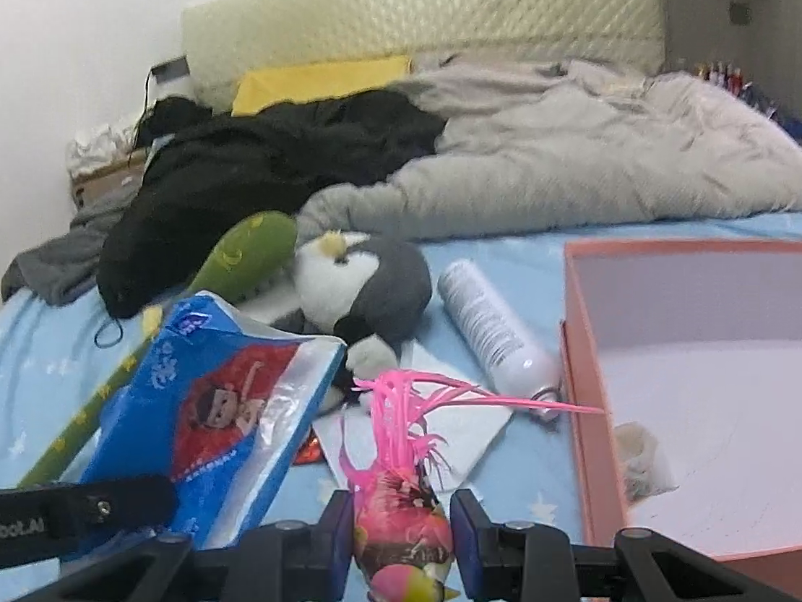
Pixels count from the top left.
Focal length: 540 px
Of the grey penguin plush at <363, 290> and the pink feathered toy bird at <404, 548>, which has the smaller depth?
It's the pink feathered toy bird.

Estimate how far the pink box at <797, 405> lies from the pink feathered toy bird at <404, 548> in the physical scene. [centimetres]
I'd say 45.7 centimetres.

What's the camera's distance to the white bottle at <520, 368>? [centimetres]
About 44.7 centimetres from the camera.

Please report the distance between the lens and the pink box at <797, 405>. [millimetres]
398 millimetres.

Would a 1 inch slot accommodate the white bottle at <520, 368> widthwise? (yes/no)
No

